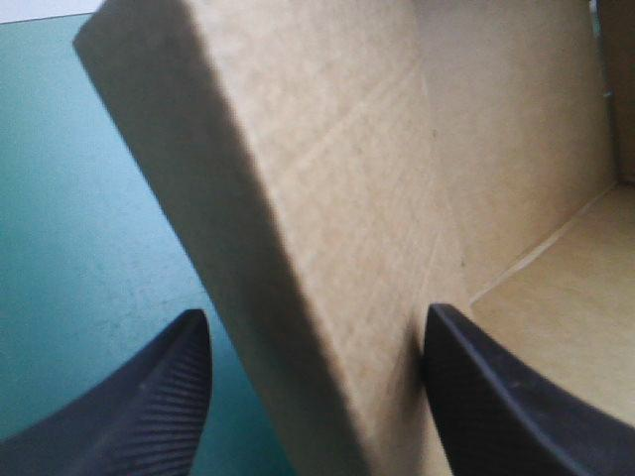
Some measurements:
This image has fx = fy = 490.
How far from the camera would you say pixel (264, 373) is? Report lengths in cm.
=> Its depth is about 11.6 cm.
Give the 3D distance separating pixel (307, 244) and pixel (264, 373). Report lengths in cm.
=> About 4.7 cm apart.
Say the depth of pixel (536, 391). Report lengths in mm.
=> Around 79 mm.
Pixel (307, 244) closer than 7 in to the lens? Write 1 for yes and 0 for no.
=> 1
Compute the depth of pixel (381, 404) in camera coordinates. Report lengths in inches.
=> The camera is 4.0 in from pixel (381, 404).
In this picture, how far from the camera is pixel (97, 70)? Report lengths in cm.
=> Approximately 9.6 cm.
